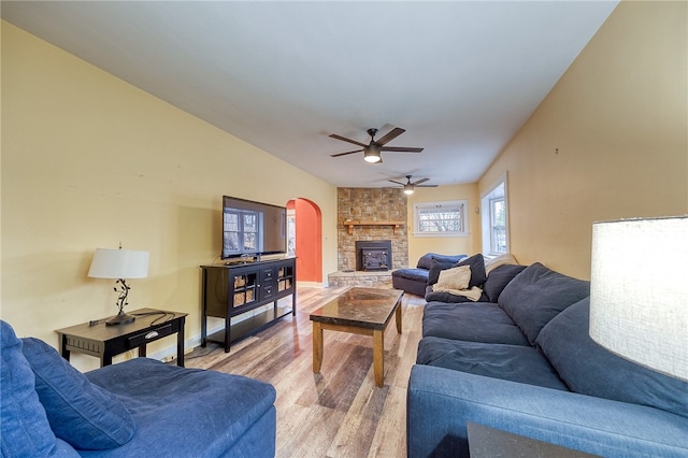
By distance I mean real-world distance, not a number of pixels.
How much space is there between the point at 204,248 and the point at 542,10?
3.51 m

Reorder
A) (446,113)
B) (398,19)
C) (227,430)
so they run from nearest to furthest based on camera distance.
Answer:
(227,430), (398,19), (446,113)

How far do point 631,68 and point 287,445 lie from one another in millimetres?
2825

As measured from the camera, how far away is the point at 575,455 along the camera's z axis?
0.67 m

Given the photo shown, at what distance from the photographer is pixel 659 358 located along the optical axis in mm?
547

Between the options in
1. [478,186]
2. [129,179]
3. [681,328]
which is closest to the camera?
[681,328]

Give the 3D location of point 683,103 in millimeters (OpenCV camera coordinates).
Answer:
(1459, -539, 1105)

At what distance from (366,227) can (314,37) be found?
531cm

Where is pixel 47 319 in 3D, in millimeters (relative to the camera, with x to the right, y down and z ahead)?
(-2049, 628, 1777)

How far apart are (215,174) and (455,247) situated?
18.5 feet

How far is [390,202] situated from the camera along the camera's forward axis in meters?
6.82

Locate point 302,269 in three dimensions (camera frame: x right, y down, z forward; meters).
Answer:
(-1.00, 0.97, 6.20)

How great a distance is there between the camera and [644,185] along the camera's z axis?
1317 mm

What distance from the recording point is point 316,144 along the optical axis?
3611 millimetres

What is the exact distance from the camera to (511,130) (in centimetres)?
320

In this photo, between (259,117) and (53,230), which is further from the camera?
(259,117)

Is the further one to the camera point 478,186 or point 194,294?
point 478,186

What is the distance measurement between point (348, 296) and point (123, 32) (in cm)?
288

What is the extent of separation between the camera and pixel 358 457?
1.41 metres

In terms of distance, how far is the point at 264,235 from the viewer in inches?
139

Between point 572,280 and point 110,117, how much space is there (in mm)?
3734

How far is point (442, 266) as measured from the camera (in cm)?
402

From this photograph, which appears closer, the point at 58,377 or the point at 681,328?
the point at 681,328
